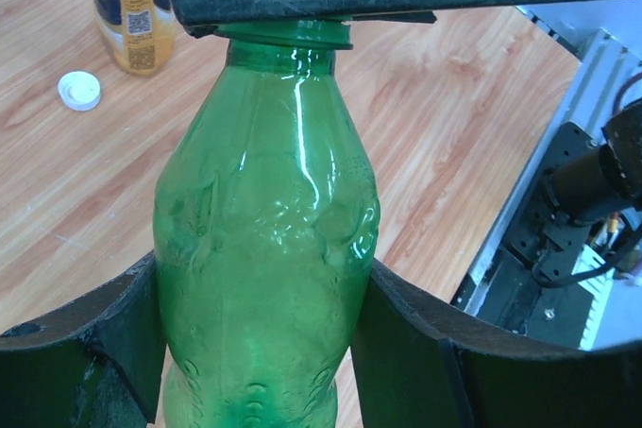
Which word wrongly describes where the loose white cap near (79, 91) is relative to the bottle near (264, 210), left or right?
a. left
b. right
b.
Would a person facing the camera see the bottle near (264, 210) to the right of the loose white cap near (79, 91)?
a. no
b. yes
a.
